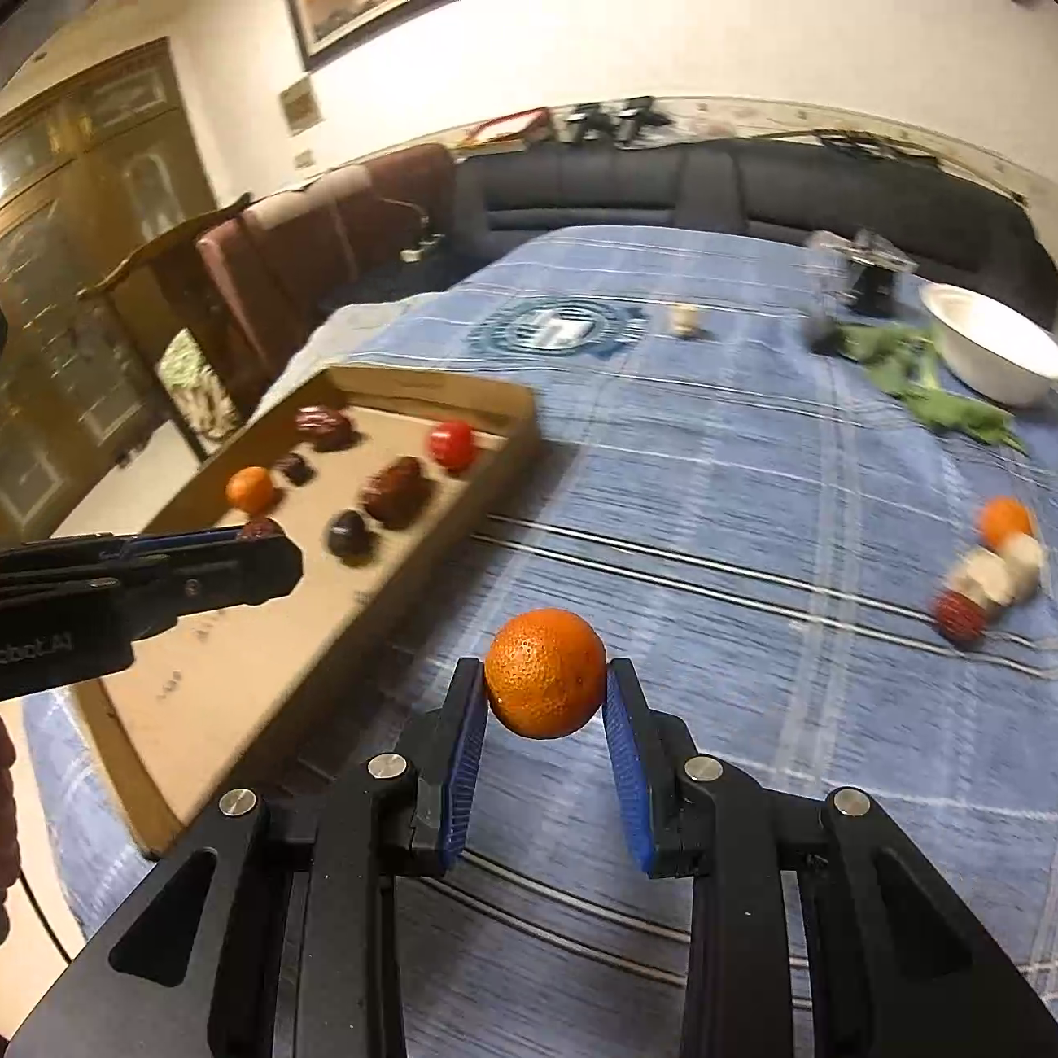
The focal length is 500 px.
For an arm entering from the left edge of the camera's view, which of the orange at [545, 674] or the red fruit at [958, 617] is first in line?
the orange

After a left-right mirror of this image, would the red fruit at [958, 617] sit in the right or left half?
left

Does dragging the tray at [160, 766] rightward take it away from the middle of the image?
no

